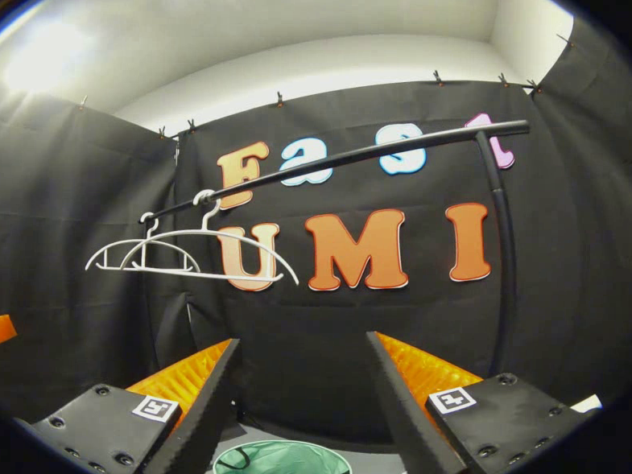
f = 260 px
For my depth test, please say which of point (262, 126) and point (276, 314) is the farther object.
Point (262, 126)

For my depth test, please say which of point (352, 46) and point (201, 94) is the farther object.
Point (201, 94)

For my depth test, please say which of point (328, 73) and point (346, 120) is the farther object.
Point (328, 73)

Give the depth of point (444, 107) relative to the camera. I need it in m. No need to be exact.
0.9 metres

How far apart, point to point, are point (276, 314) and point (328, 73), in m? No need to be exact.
2.1 metres

